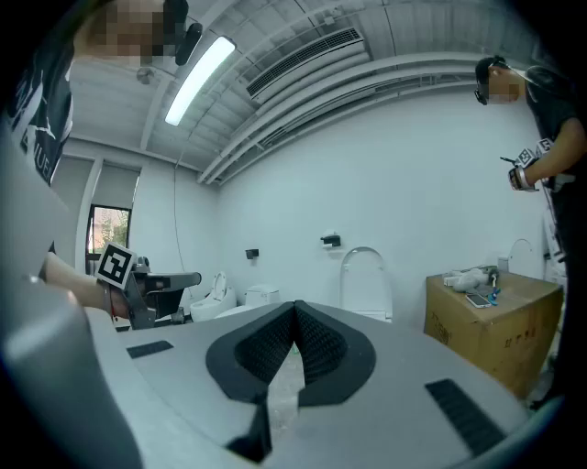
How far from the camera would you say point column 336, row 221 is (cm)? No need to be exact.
133cm.
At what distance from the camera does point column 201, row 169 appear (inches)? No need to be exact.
86in.
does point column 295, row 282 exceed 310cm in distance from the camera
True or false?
False.
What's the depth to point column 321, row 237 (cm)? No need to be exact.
132cm.
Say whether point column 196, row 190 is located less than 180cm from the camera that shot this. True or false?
False.
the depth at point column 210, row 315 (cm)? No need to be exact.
143cm.
